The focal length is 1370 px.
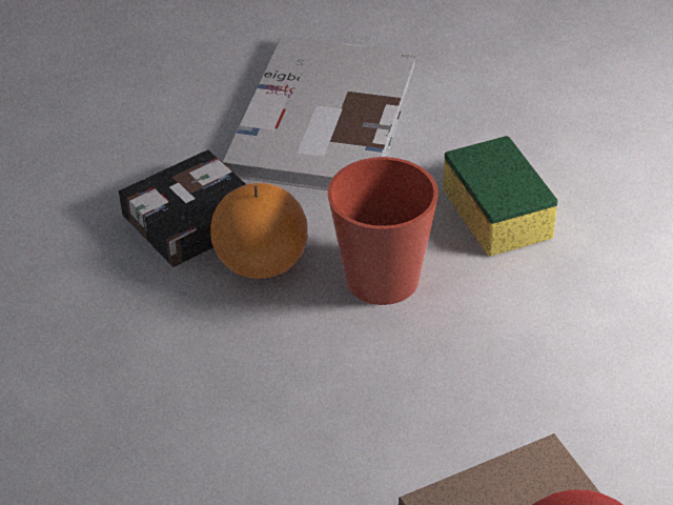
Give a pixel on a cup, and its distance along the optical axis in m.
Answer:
(382, 201), 1.019 m

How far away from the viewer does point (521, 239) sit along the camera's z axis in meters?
1.043

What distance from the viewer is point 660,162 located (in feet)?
3.684

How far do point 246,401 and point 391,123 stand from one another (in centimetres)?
30.8

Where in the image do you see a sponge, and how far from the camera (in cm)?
(500, 196), 103.6 cm

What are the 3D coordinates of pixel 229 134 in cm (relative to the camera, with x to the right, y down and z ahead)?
(-9.0, -10.0, 116.4)

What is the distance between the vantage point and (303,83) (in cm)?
118.8

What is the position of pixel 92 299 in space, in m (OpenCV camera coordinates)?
(-0.182, 0.035, 1.022)

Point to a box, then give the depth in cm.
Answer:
[179, 205], 105.7 cm

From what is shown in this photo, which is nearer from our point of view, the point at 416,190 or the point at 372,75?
the point at 416,190

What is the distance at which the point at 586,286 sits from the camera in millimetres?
1020

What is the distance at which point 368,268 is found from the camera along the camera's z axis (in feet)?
3.217

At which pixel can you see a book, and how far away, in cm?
(320, 112), 115.8 cm

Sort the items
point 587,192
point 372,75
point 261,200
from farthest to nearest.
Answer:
point 372,75 → point 587,192 → point 261,200

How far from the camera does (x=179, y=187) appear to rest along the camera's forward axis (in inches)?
42.22

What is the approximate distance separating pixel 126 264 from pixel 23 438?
176mm

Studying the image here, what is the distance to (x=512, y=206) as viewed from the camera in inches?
40.43

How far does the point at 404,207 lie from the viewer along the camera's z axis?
1016mm

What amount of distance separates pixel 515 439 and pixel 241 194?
0.878 ft

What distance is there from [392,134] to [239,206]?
0.210 m
